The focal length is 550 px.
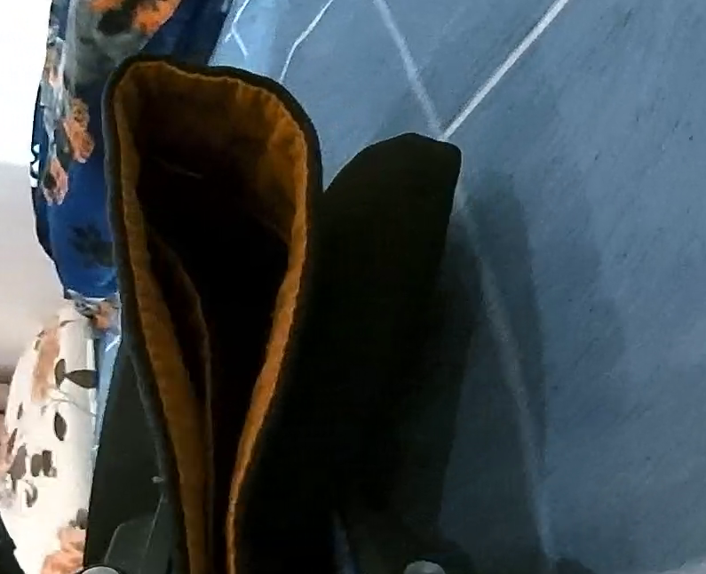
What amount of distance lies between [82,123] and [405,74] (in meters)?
0.43

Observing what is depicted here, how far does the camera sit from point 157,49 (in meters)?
0.42

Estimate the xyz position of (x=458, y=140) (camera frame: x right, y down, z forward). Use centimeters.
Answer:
(3.2, -4.3, 15.5)

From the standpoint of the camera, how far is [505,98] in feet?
0.45

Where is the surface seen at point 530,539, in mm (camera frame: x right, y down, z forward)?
(43, 56, 110)

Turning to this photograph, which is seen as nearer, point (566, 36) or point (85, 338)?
point (566, 36)

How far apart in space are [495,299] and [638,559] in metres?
0.07

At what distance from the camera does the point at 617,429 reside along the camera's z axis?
0.10m

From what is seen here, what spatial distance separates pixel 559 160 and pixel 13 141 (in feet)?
2.62

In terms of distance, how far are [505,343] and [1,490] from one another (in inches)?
44.00

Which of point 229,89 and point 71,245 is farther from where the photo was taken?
point 71,245

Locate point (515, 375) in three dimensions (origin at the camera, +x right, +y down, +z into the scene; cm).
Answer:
(3.9, 2.0, 12.5)

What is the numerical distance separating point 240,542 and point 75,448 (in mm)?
877

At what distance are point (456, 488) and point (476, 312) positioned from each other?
0.151ft

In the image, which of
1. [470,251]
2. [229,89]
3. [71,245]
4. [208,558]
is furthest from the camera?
[71,245]

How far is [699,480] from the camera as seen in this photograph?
0.08 meters

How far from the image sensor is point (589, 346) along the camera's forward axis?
0.356ft

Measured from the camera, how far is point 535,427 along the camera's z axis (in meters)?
0.12

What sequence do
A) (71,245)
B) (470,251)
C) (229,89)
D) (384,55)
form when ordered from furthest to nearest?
(71,245) > (384,55) > (470,251) > (229,89)

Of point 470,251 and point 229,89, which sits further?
point 470,251

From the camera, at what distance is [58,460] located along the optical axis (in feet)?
2.63

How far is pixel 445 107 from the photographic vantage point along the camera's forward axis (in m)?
0.16

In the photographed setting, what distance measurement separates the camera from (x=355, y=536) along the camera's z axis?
0.291ft
